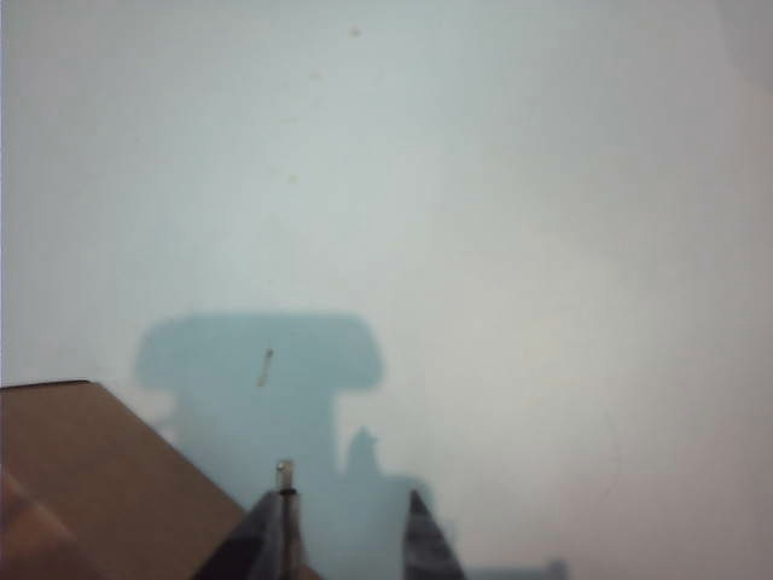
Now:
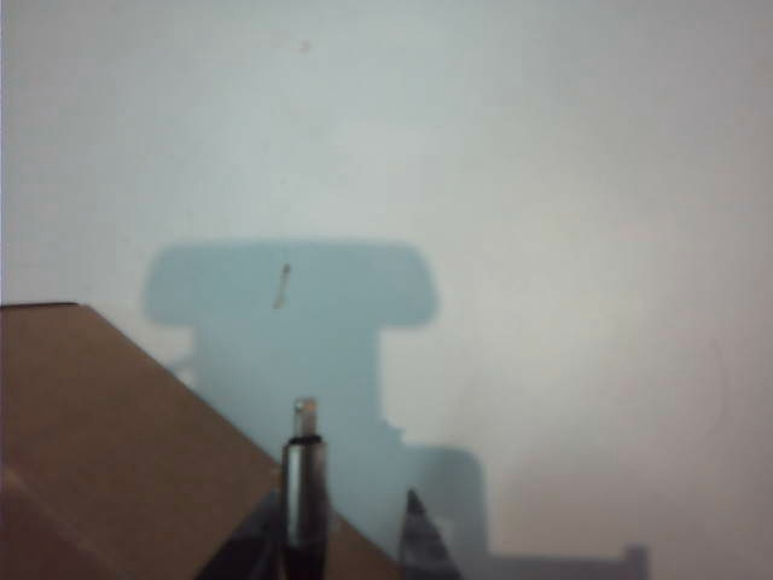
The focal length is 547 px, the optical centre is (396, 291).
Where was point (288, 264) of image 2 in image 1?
[271, 348]
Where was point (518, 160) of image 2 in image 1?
[455, 270]
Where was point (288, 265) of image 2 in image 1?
[271, 349]
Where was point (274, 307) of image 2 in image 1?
[257, 385]
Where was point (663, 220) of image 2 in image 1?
[565, 319]
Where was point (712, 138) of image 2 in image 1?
[599, 258]
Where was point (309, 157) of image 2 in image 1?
[290, 263]
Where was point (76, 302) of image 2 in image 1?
[88, 380]
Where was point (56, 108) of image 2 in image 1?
[80, 217]
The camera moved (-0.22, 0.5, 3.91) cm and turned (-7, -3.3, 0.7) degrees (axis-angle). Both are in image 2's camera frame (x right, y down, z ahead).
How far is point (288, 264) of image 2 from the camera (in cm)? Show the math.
In image 1: (271, 348)
Lens distortion: small
Without the rotation = (271, 348) rotated by (7, 3.3, -0.7) degrees = (305, 282)
Disparity in y = 282 - 264 = 18 px
Pixels from centre = 282 - 291 = -9 px
Depth = (focal length * move down - pixels from centre * move ahead) / disparity = (547 * 0.5 - (-9) * 3.91) / 18 = (273.5 - (-35.19)) / 18 = 308.69 / 18 = 17.1 cm
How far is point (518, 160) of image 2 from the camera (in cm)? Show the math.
In image 1: (455, 270)
Lens distortion: small
Without the rotation = (455, 270) rotated by (7, 3.3, -0.7) degrees = (487, 201)
Disparity in y = 201 - 160 = 41 px
Pixels from centre = 201 - 291 = -90 px
Depth = (focal length * move down - pixels from centre * move ahead) / disparity = (547 * 0.5 - (-90) * 3.91) / 41 = (273.5 - (-351.9)) / 41 = 625.4 / 41 = 15.3 cm
